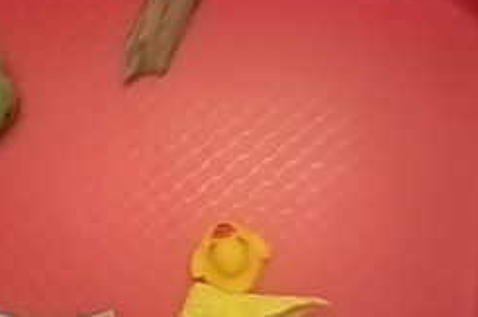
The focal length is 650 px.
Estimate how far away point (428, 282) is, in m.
0.294
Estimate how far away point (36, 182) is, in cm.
30.7
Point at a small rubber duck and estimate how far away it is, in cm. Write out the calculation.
Location: (230, 253)
Opposite edges: (200, 243), (260, 273)
Size in pixels = sqrt((260 - 200)**2 + (273 - 243)**2) = 67 px
Physical size ~ 3.0 cm
Depth = focal length * physical size / size in pixels = 650 * 3.0 / 67 = 29.1 cm
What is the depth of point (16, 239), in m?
0.303
